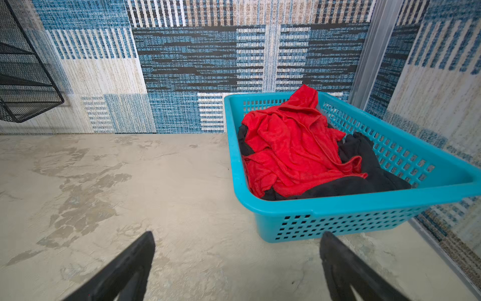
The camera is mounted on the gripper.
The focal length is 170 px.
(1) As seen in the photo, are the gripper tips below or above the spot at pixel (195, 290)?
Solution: Above
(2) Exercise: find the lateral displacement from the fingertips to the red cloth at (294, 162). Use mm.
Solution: Right 87 mm
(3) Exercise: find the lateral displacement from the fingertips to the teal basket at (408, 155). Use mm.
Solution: Right 239 mm
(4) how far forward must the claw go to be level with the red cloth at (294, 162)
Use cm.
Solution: 15.4 cm
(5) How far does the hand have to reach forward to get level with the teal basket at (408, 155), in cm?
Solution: 14.1 cm
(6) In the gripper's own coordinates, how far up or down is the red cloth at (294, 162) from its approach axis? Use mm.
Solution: Down 42 mm
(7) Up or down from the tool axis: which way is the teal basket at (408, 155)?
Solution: Down
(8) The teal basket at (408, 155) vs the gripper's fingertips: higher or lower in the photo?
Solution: Higher
